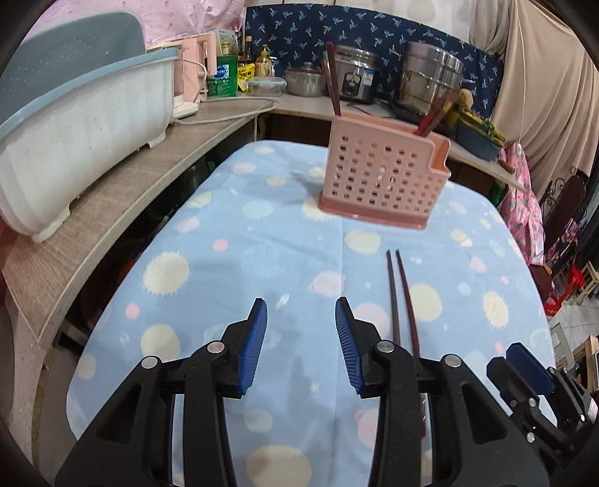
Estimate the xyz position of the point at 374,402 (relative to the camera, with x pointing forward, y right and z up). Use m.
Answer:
(0.166, 0.069, -0.147)

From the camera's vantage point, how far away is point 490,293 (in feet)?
0.84

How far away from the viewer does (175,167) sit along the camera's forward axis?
0.969 feet

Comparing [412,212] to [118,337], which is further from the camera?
[412,212]

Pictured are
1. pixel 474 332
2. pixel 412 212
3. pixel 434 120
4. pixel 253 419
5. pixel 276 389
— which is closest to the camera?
pixel 253 419

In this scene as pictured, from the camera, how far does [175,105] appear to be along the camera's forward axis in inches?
18.15

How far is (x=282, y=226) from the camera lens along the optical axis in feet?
1.04

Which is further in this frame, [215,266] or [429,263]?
[429,263]

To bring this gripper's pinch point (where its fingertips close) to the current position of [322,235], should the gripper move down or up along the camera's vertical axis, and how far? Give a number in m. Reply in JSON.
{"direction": "up", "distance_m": 0.044}

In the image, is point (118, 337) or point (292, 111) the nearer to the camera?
point (118, 337)

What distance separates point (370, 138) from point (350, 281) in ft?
0.58

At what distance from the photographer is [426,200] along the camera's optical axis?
0.31 metres

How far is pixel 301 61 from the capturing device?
3.211 ft

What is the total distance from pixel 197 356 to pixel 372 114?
0.91 metres

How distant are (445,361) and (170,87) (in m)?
0.49

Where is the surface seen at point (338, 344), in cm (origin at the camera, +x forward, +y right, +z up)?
(20.8, 3.8, -9.9)

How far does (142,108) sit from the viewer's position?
0.838 ft

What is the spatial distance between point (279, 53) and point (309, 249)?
125.2cm

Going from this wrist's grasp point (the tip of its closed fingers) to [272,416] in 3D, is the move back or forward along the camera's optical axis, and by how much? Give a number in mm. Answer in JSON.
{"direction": "forward", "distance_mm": 25}

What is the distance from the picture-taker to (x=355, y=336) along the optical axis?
0.279 ft

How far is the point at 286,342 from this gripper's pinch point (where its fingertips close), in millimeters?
97

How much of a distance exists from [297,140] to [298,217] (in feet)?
1.99

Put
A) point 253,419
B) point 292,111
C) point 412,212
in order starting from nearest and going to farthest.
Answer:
point 253,419, point 412,212, point 292,111

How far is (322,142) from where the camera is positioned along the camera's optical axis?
810 millimetres

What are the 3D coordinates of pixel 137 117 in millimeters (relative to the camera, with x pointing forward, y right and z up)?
(258, -258, 199)

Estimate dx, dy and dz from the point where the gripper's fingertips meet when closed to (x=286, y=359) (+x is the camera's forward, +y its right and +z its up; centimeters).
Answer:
(6.3, -1.3, -7.3)
